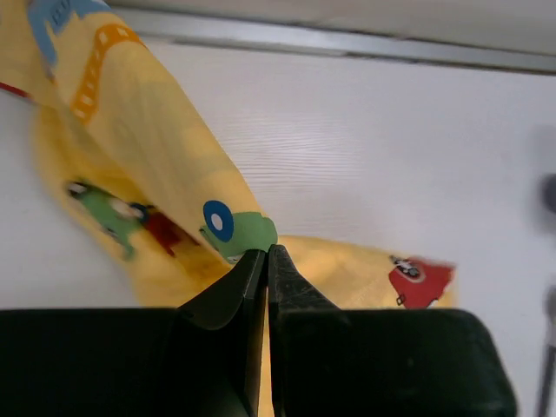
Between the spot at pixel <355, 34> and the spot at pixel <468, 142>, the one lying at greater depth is the spot at pixel <468, 142>.
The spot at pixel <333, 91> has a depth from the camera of 14 inches.
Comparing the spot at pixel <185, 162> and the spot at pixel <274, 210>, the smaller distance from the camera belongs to the spot at pixel <185, 162>.
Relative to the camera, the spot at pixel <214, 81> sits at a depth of 13 inches.
